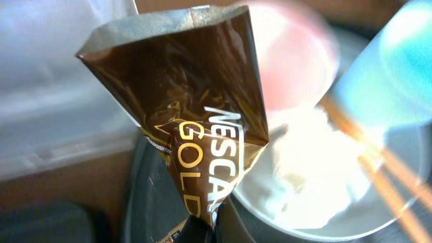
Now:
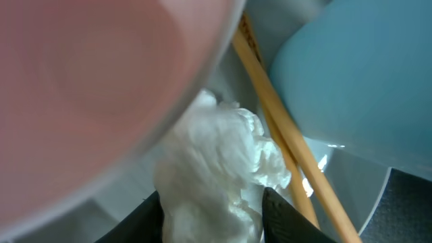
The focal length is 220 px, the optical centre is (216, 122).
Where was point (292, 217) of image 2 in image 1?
on the gripper
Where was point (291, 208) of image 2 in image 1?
on the gripper
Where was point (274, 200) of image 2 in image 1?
on the gripper
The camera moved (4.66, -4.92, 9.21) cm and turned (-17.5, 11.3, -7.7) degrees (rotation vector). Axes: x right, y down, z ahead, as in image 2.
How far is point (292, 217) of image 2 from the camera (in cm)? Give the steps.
Same point in image 1: it moves with the camera, so can't triangulate
Depth ≈ 6.7 cm
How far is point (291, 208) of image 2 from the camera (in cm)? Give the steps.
Same point in image 1: it moves with the camera, so can't triangulate
Depth ≈ 7.3 cm
